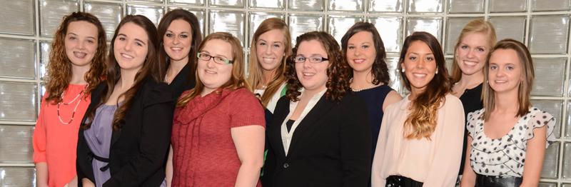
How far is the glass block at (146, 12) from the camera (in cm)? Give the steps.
Endpoints: (127, 4), (161, 18)
True size ≈ 28.6 cm
Size in the image = √((161 - 127)² + (18 - 4)²) = 37 px
Focal length ≈ 460 px
Distance from the camera = focal length × true size / size in the image = 460 × 28.6 / 37 = 355.6 cm
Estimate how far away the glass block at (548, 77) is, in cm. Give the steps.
Endpoints: (548, 57), (548, 96)
True size ≈ 28.9 cm
Size in the image = 96 - 57 = 39 px
Distance from the camera = focal length × true size / size in the image = 460 × 28.9 / 39 = 340.9 cm
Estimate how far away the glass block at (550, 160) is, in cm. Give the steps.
Endpoints: (552, 142), (549, 178)
True size ≈ 27.0 cm
Size in the image = √((552 - 549)² + (178 - 142)²) = 36 px
Distance from the camera = focal length × true size / size in the image = 460 × 27.0 / 36 = 345.0 cm
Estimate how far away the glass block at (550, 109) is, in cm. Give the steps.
Endpoints: (556, 100), (556, 138)
True size ≈ 28.5 cm
Size in the image = 138 - 100 = 38 px
Distance from the camera = focal length × true size / size in the image = 460 × 28.5 / 38 = 345.0 cm
